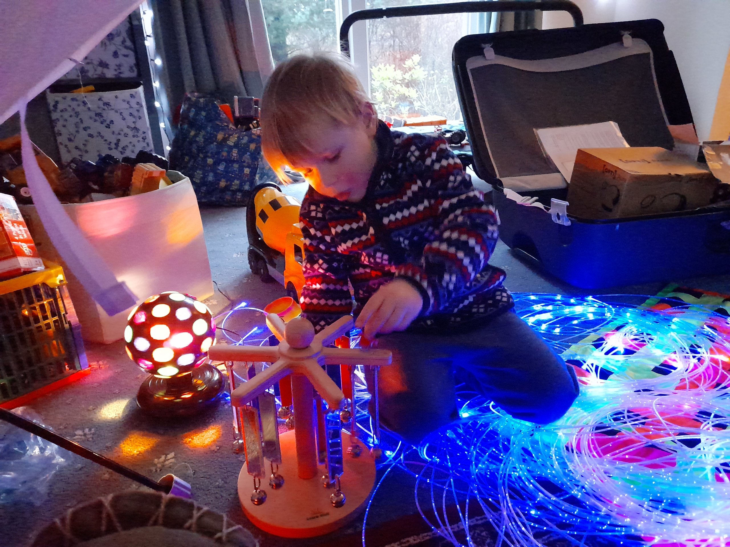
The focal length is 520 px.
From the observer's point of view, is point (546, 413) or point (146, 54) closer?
point (546, 413)

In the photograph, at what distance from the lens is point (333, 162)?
66cm

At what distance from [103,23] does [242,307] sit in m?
0.88

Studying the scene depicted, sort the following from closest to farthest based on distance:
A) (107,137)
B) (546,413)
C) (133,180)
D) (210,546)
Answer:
1. (210,546)
2. (546,413)
3. (133,180)
4. (107,137)

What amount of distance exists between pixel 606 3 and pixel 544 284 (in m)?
1.47

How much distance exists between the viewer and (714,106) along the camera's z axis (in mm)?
1719

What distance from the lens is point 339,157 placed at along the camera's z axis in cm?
66

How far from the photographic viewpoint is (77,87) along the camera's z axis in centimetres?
197

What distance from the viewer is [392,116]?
113 inches

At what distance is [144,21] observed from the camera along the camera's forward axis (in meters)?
2.07

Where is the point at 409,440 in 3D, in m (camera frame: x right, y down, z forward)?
(0.06, 0.24, 0.76)

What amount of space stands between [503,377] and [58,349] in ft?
2.54

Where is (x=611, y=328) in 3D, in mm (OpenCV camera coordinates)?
(499, 110, 1059)

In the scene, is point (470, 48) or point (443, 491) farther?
point (470, 48)

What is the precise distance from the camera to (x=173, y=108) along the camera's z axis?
2299 mm

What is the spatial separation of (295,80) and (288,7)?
225cm

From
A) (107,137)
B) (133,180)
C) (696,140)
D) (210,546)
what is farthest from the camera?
(107,137)

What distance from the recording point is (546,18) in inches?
96.8

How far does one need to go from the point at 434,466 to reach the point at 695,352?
61 centimetres

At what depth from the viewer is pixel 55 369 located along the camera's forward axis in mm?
942

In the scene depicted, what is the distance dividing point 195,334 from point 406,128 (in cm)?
176

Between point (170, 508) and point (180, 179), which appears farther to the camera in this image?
point (180, 179)

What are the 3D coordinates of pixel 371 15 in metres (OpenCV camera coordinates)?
(0.02, -0.66, 1.34)
